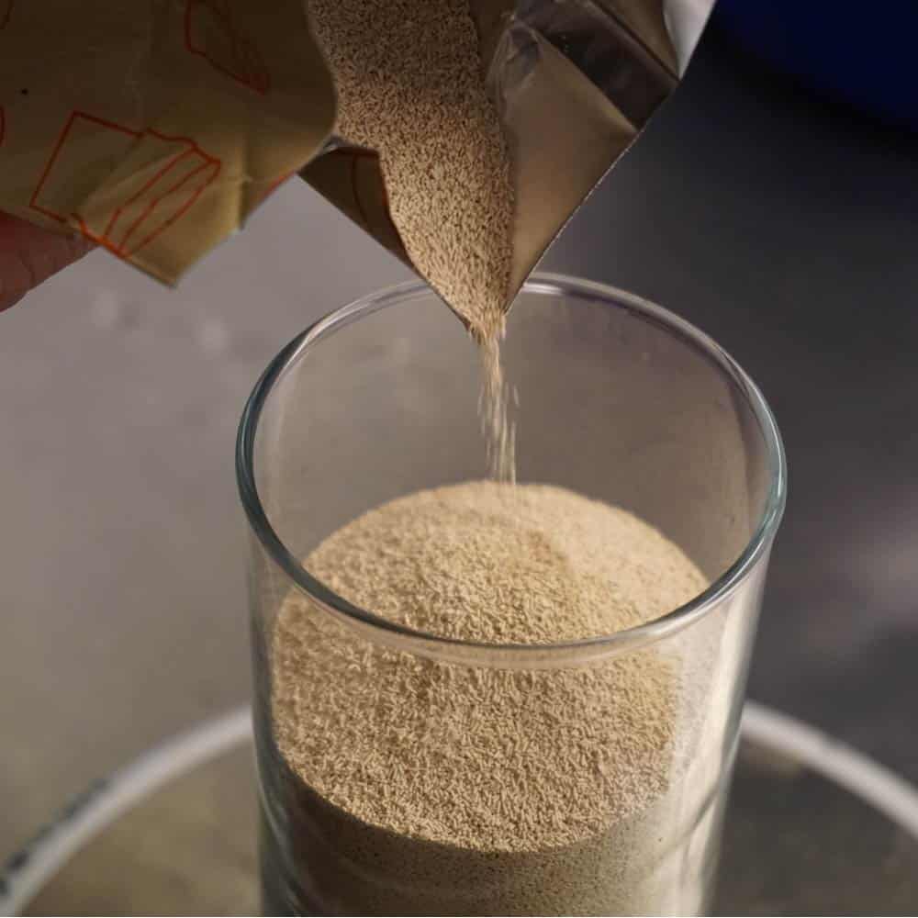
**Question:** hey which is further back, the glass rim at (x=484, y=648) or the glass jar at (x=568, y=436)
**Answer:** glass jar

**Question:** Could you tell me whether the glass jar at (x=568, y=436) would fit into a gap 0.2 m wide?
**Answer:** Yes.

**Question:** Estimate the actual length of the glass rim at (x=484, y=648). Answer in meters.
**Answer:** 0.066

